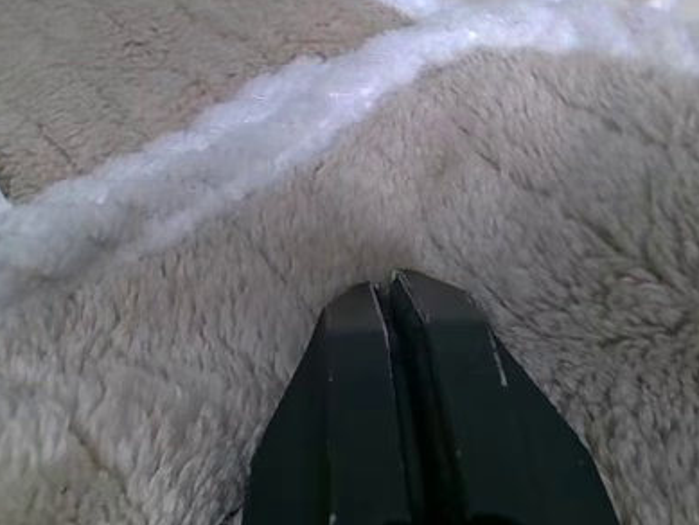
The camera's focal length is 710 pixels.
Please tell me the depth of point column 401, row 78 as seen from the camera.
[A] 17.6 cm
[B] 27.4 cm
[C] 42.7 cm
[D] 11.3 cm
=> D
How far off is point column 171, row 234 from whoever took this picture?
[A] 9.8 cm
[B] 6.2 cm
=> A
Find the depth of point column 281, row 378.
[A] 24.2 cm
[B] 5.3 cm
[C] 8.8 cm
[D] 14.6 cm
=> C
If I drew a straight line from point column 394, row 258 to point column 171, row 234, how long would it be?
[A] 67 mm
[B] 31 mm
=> B
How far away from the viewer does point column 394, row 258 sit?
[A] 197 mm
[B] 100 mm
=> B
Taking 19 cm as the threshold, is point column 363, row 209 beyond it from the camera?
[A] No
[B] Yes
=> A
